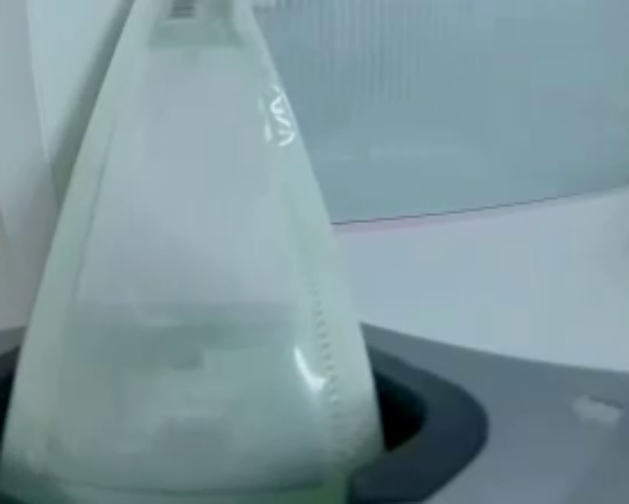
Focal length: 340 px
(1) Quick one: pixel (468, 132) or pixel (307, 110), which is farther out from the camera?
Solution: pixel (468, 132)
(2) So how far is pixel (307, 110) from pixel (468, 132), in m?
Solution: approx. 0.418m
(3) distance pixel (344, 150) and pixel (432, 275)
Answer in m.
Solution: approx. 0.444m
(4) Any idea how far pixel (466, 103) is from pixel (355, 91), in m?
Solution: approx. 0.291m
